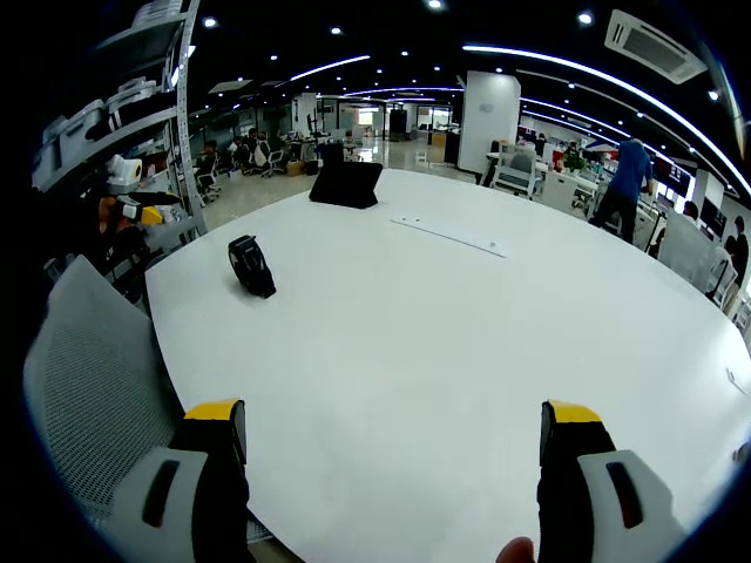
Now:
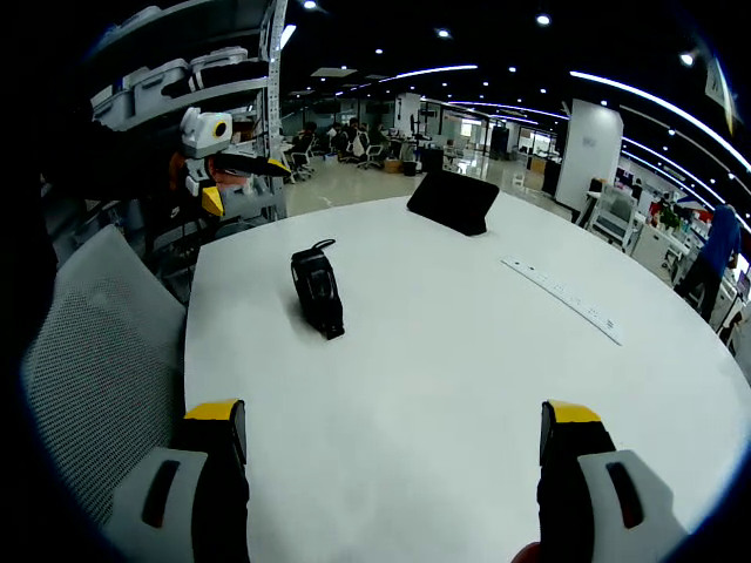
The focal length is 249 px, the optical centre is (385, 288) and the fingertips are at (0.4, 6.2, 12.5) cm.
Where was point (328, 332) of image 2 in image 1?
[265, 293]
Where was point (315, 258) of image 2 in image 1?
[245, 241]
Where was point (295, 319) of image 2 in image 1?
[238, 293]
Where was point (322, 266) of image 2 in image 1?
[251, 245]
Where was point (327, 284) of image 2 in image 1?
[257, 256]
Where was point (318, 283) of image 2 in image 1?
[251, 256]
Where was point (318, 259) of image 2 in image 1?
[248, 241]
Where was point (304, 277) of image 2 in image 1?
[241, 255]
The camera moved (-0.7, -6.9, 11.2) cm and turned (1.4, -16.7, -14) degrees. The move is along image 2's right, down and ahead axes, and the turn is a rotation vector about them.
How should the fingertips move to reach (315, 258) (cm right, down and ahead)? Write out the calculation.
Same point in image 1: (245, 241)
Lens distortion: too large to triangulate
Depth ≈ 28.6 cm
Right of the camera ≈ -8.3 cm
Down from the camera ≈ -3.6 cm
From the fingertips = (right, down, depth) - fingertips = (-8.3, -3.6, 28.6) - (0.4, 6.2, 12.5) = (-8.7, -9.8, 16.1) cm
Is that point where the fingertips would close? no
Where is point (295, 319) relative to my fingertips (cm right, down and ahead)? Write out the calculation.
Same point in image 1: (238, 293)
Lens distortion: too large to triangulate
Depth ≈ 32.2 cm
Right of the camera ≈ -12.3 cm
Down from the camera ≈ 4.2 cm
From the fingertips = (right, down, depth) - fingertips = (-12.3, 4.2, 32.2) - (0.4, 6.2, 12.5) = (-12.7, -2.0, 19.7) cm
Is that point where the fingertips would close? no
